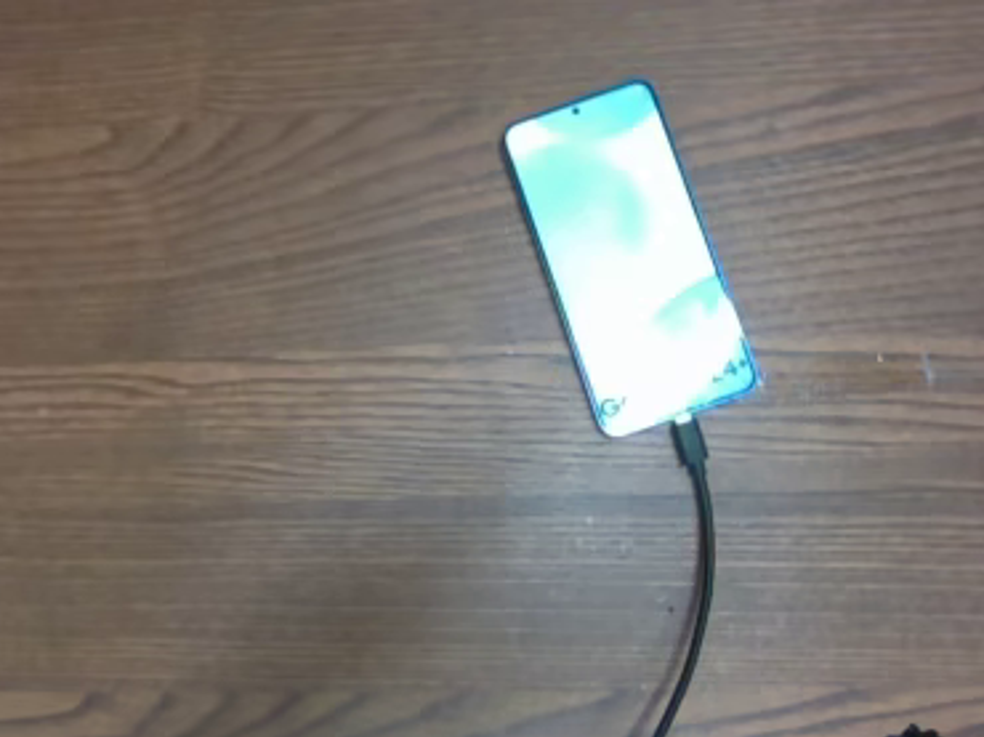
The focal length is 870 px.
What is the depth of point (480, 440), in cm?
41.1
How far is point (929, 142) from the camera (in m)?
0.40
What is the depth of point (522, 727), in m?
0.40
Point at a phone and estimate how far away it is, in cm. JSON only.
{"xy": [647, 309], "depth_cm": 39.9}
